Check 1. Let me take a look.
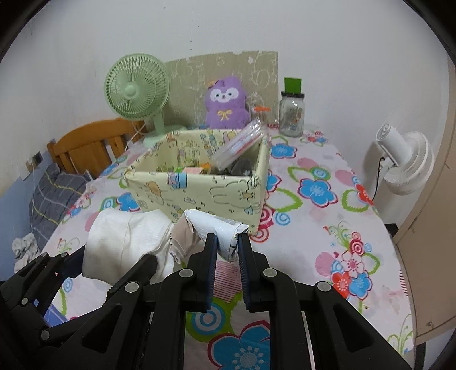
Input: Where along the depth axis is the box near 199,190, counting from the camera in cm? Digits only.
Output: 20.2
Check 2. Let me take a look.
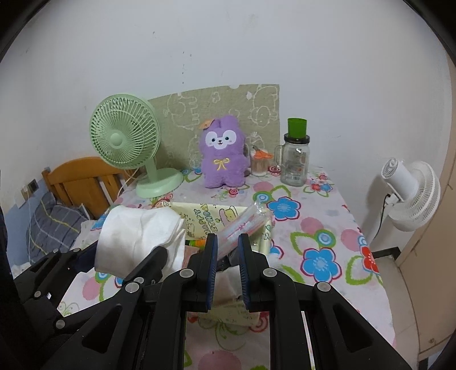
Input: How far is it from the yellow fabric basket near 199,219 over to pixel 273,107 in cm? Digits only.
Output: 41.9
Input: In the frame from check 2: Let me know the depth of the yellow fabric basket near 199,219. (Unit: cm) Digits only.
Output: 29.4
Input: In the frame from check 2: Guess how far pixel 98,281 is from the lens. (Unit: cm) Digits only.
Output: 26.0
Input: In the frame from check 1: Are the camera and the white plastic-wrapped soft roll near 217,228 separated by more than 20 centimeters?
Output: No.
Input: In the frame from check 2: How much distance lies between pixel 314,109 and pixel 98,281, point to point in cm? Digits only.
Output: 74.8
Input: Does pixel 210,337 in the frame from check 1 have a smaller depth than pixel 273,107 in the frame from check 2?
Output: Yes.
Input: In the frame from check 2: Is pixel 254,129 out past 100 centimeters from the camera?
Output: No.
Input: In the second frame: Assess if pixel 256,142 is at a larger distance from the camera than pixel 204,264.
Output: Yes.
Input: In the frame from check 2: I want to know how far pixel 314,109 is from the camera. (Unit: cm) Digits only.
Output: 46.7
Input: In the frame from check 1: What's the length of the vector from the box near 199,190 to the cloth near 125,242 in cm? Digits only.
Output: 10.5
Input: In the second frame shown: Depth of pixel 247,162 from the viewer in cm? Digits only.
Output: 50.2
